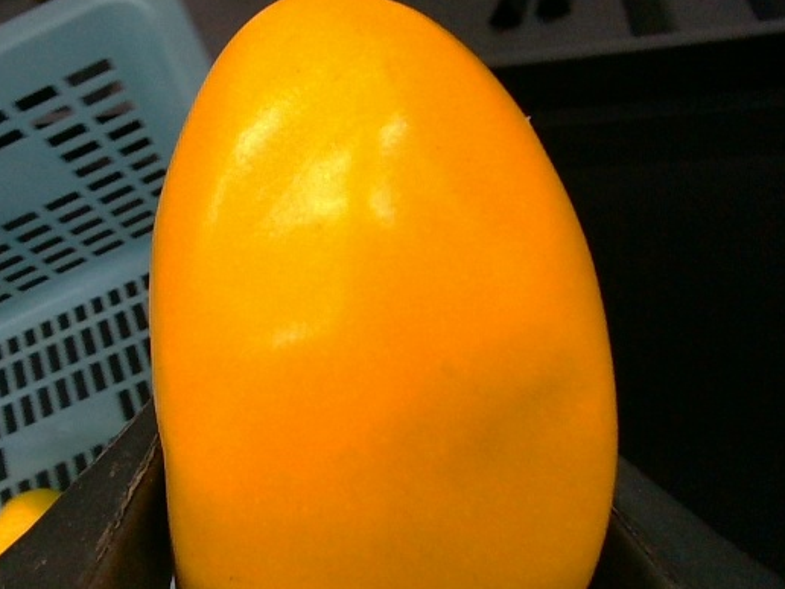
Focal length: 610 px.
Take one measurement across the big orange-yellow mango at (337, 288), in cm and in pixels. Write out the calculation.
Physical size ≈ 5.1 cm
Edge pixels: (151, 288), (598, 288)
Size in the image = 598 - 151 = 447 px
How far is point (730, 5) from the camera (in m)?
0.75
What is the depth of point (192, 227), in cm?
6.5
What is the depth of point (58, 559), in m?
0.06
